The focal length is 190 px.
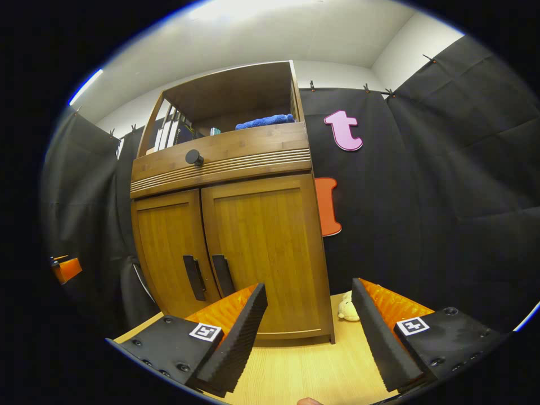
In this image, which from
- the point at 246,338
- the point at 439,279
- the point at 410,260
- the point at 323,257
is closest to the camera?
the point at 246,338

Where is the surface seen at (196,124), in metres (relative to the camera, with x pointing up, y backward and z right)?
(0.527, -0.935, -0.465)

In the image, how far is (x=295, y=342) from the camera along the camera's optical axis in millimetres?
447

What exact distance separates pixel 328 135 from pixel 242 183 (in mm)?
748

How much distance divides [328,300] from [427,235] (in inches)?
31.25

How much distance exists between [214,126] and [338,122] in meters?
0.734

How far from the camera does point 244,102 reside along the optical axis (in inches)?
32.59

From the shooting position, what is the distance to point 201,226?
46.0cm

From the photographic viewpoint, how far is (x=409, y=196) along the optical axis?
815 millimetres

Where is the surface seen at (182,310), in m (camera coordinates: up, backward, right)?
(-0.397, -0.454, -0.318)

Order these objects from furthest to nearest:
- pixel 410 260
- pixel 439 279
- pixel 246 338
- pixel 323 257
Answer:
1. pixel 410 260
2. pixel 439 279
3. pixel 323 257
4. pixel 246 338

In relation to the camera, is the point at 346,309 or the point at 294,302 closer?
the point at 294,302

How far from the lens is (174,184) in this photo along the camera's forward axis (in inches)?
18.22

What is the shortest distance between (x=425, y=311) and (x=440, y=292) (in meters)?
1.052

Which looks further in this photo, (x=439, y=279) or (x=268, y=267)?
(x=439, y=279)

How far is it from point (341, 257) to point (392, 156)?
75.1cm

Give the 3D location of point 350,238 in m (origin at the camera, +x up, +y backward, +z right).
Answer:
(-0.219, -0.875, 0.423)

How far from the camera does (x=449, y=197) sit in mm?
567

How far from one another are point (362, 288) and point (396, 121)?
4.354 feet

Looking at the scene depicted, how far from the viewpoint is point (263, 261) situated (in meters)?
0.426

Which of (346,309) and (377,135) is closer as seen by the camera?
(346,309)

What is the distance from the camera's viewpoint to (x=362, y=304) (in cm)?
9.5

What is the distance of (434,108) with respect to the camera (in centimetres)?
56.3
